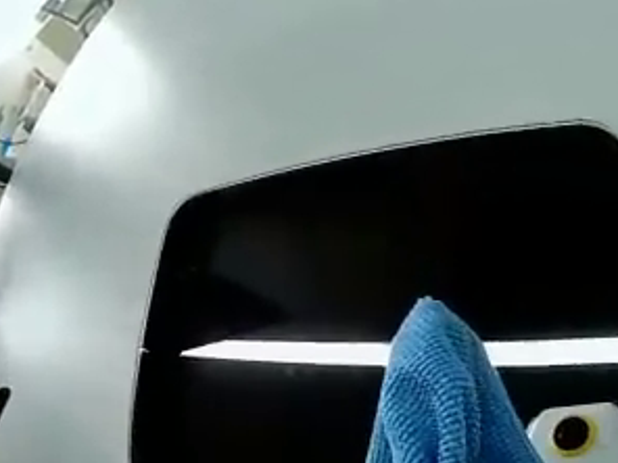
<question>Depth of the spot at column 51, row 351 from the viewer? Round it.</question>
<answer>Maybe 29 centimeters.</answer>
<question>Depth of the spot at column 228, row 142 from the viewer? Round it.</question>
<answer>Maybe 26 centimeters.</answer>
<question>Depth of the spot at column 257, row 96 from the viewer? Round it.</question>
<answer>Maybe 26 centimeters.</answer>
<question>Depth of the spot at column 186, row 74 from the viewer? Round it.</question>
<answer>Maybe 35 centimeters.</answer>
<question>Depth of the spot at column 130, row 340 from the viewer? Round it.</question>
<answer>Maybe 23 centimeters.</answer>
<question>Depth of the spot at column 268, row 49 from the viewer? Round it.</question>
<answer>Maybe 29 centimeters.</answer>
